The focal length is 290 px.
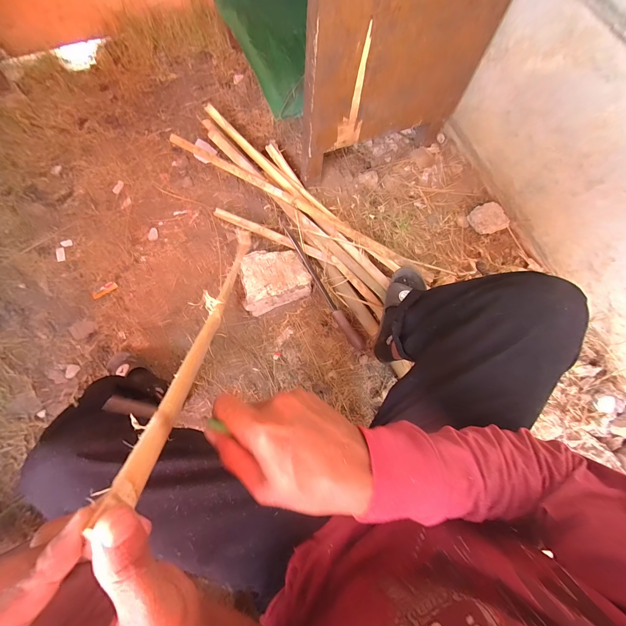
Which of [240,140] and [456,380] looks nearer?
[456,380]

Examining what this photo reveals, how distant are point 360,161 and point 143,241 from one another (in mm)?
842

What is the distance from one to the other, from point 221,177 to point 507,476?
1106 millimetres

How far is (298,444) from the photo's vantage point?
0.630 ft

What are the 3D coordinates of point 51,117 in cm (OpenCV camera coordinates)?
(-98.9, -74.1, 108.3)

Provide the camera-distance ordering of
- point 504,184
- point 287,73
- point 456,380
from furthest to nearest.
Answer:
point 504,184 > point 287,73 > point 456,380

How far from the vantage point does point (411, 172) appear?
1048 mm

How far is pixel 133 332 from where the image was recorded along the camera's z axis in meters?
0.873

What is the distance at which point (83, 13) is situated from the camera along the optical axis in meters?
1.122

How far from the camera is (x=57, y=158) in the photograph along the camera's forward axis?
1027mm

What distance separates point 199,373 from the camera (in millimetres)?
817

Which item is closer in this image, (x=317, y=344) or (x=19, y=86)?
(x=317, y=344)

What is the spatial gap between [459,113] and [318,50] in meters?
0.656

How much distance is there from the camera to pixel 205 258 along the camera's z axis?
3.033 ft

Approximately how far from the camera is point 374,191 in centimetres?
99.2

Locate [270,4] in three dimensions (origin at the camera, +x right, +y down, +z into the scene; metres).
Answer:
(-0.152, -1.102, 1.022)

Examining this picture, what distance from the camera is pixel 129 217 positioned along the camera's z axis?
974 mm

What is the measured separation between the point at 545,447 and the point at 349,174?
98.8cm

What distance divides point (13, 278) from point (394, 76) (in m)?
1.267

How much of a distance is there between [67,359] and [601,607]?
1.119 m

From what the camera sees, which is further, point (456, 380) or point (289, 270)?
point (289, 270)

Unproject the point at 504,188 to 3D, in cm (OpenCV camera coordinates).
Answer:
(62.8, -40.8, 94.2)

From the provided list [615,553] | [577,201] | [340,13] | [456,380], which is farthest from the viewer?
[577,201]
